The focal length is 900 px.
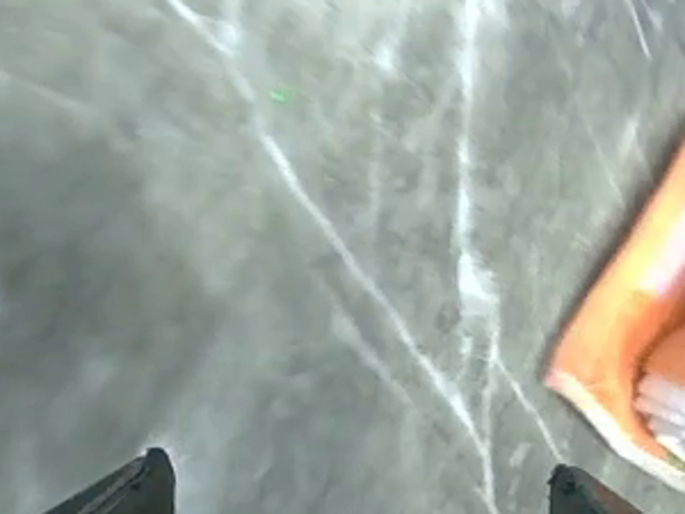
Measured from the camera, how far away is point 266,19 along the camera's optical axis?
232mm

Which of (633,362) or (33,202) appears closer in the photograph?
(33,202)

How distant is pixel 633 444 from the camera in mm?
277

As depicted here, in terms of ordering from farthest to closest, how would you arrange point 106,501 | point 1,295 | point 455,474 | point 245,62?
1. point 455,474
2. point 245,62
3. point 1,295
4. point 106,501

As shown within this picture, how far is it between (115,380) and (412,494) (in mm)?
91

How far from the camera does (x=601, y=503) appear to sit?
0.117 meters

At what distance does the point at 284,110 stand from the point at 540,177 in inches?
3.34

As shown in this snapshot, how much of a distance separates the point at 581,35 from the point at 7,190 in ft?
0.570

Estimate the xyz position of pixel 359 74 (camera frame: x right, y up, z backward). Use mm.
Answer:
(5, 47, -244)

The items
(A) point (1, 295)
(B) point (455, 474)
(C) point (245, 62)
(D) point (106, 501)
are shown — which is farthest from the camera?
(B) point (455, 474)

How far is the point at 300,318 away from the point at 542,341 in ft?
0.271

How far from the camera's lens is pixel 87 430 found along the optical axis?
20.9cm

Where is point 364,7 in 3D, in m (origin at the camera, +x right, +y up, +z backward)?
(0.006, 0.064, -0.245)

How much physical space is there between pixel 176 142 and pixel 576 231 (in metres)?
0.128

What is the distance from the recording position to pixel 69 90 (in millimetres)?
209

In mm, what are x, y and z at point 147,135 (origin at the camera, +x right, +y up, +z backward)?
(-45, 28, -217)

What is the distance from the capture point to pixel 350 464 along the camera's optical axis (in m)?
0.241

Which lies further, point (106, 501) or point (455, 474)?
point (455, 474)

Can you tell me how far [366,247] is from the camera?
244 millimetres

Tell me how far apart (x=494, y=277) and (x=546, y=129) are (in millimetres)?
48

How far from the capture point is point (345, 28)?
242 mm

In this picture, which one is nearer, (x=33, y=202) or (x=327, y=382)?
(x=33, y=202)

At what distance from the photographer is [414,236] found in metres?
0.252
